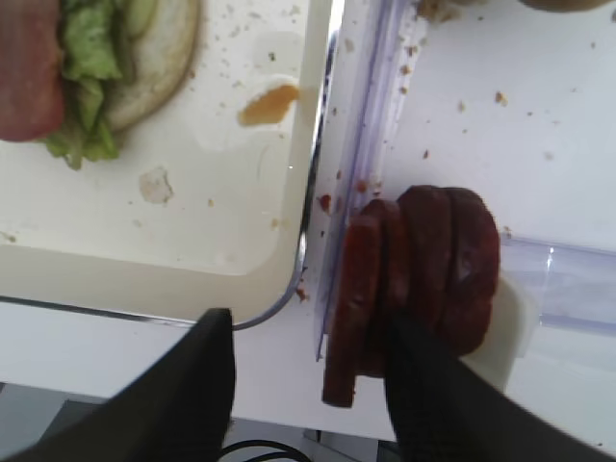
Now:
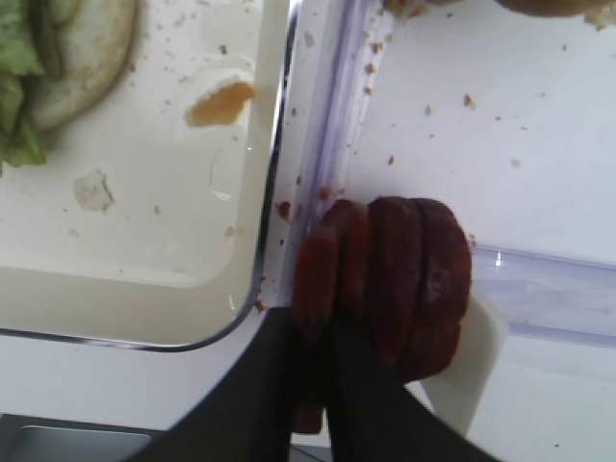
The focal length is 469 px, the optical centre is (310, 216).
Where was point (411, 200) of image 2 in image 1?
[442, 188]
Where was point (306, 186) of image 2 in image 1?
[345, 180]
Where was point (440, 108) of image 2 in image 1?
[472, 104]
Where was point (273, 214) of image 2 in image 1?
[315, 206]
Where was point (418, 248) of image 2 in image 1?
[449, 229]
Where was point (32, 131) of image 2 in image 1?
[107, 129]
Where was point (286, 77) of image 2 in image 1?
[327, 78]
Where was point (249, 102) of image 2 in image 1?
[294, 103]
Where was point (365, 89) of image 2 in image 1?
[401, 88]
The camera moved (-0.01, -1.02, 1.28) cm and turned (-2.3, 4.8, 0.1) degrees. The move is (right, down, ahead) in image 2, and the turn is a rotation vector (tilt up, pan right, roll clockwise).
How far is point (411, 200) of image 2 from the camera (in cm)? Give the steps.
In image 1: (442, 188)
Lens distortion: small
Without the rotation = (442, 188) rotated by (2.3, -4.8, -0.1) degrees = (401, 170)
Disparity in y = 170 − 200 = -30 px
Pixels from centre = 170 − 216 = -46 px
Depth = (focal length × move down − pixels from centre × move ahead) / disparity = (469 × (-1.02) − (-46) × 1.28) / (-30) = (-478.38 − (-58.88)) / (-30) = -419.5 / (-30) = 14.0 cm
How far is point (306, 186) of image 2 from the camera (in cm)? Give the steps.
In image 1: (345, 180)
Lens distortion: small
Without the rotation = (345, 180) rotated by (2.3, -4.8, -0.1) degrees = (306, 161)
Disparity in y = 161 − 186 = -25 px
Pixels from centre = 161 − 216 = -55 px
Depth = (focal length × move down − pixels from centre × move ahead) / disparity = (469 × (-1.02) − (-55) × 1.28) / (-25) = (-478.38 − (-70.4)) / (-25) = -407.98 / (-25) = 16.3 cm
